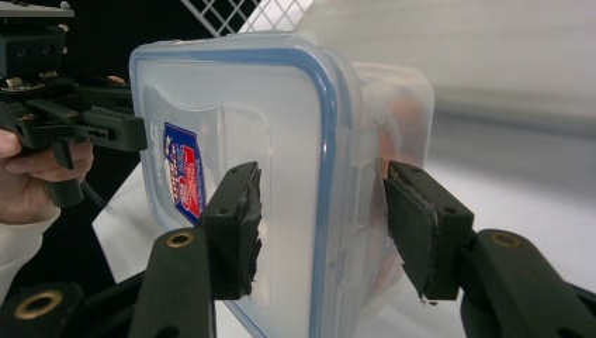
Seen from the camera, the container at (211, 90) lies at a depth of 0.142 meters.
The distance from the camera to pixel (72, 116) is 0.189 meters.
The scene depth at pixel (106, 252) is 0.428 meters.
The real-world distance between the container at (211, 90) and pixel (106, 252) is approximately 0.398 meters.
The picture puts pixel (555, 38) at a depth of 0.192 meters.
